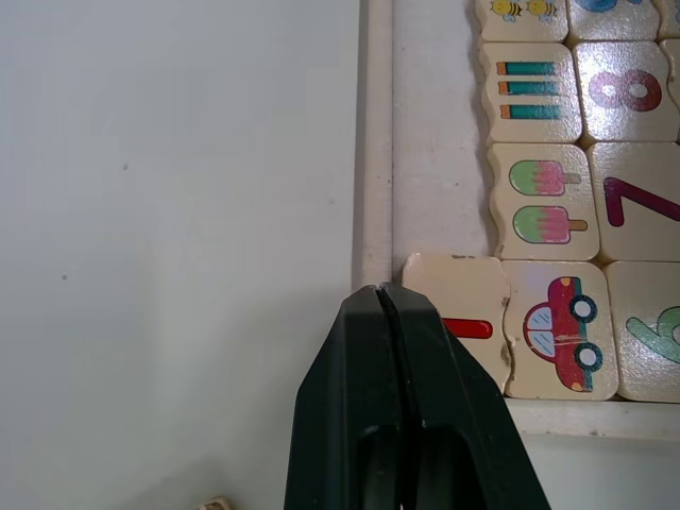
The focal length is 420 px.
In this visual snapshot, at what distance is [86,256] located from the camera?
0.392 ft

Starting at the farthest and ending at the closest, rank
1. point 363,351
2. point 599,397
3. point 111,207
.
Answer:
1. point 111,207
2. point 599,397
3. point 363,351

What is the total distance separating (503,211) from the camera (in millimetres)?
115

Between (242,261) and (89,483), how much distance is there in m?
0.067

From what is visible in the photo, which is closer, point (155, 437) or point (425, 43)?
point (155, 437)

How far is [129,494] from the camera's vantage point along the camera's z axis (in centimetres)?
10.2

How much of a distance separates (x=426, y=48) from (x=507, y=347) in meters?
0.094

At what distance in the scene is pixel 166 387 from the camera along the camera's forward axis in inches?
4.29

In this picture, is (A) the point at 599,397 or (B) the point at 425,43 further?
(B) the point at 425,43

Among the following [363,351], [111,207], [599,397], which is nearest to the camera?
[363,351]

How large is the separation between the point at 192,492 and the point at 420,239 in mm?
86

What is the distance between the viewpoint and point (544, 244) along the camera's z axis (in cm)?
11.2

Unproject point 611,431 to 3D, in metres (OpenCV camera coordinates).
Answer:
(0.066, 0.044, 0.101)

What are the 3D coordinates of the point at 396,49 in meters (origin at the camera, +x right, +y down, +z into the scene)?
(0.018, -0.065, 0.134)

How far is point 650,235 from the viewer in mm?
112

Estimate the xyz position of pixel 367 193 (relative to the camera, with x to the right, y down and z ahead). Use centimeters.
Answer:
(0.7, -1.7, 12.0)

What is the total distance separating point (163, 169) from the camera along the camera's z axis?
4.97 inches

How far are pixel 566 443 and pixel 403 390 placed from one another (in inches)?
2.48

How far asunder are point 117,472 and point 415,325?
86 millimetres

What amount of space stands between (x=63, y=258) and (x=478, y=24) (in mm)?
146

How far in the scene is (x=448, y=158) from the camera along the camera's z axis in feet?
0.400

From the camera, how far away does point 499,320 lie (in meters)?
0.107
